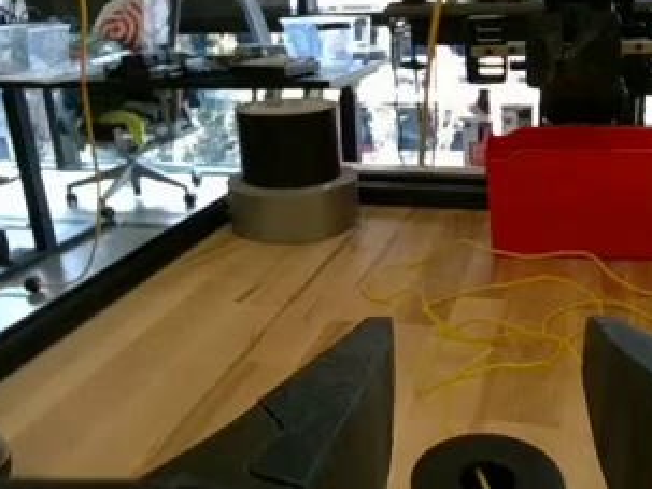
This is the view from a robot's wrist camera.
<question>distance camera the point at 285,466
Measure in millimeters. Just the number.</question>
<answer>61</answer>
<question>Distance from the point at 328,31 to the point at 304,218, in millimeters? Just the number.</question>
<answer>2251</answer>
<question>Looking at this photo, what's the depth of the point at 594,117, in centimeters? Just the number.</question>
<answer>68.4</answer>
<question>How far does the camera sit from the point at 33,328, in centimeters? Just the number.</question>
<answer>52.6</answer>
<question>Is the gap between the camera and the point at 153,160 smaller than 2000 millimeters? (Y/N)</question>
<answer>N</answer>
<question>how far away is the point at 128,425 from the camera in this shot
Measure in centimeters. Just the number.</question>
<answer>42.2</answer>
